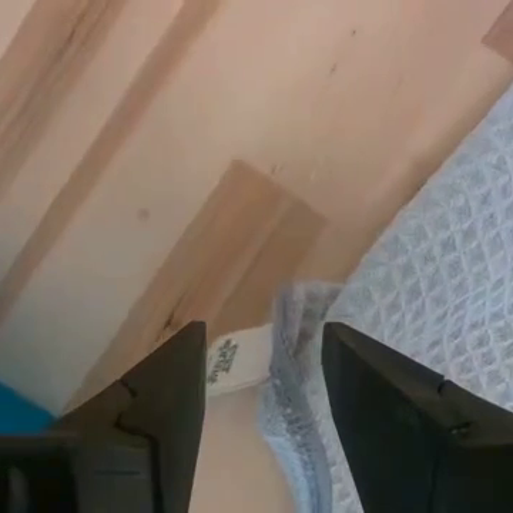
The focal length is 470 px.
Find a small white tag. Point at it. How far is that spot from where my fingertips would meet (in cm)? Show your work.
Where the fingertips would meet: pixel (267, 338), depth ≈ 10.9 cm
Small white tag: pixel (240, 354), depth ≈ 15.5 cm
Ahead = object depth - fingertip depth = 15.5 - 10.9 = 4.6 cm
Right of the fingertips ≈ -0.5 cm
Down from the fingertips ≈ 1.3 cm
Distance = √(ahead² + right² + down²) = √(4.6² + (-0.5)² + 1.3²) = 4.8 cm
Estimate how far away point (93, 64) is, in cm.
15.4
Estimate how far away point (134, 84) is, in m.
0.154
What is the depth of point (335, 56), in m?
0.149
